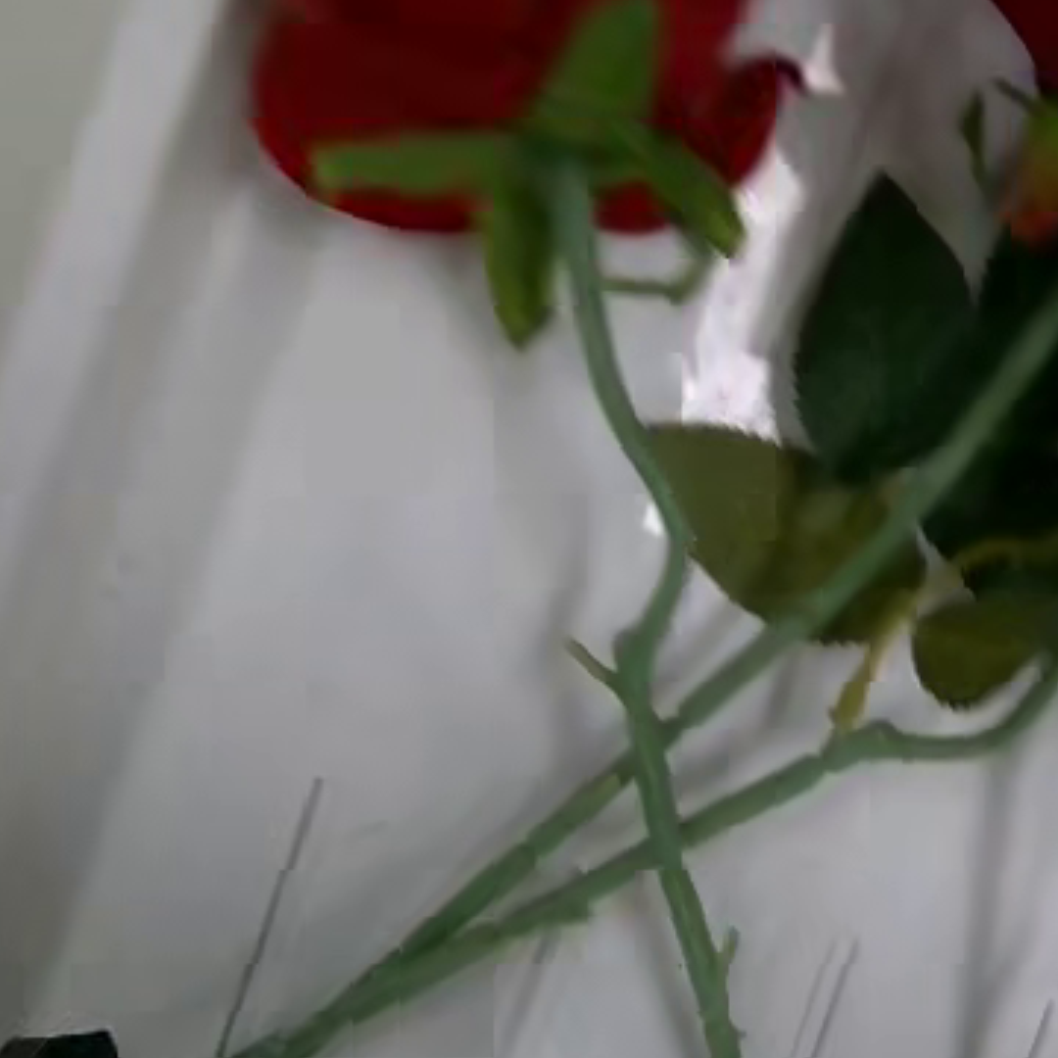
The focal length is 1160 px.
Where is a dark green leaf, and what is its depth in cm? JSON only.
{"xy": [883, 354], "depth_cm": 20.6}
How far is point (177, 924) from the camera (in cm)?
21.1
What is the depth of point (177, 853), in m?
0.210
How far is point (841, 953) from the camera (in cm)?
23.1
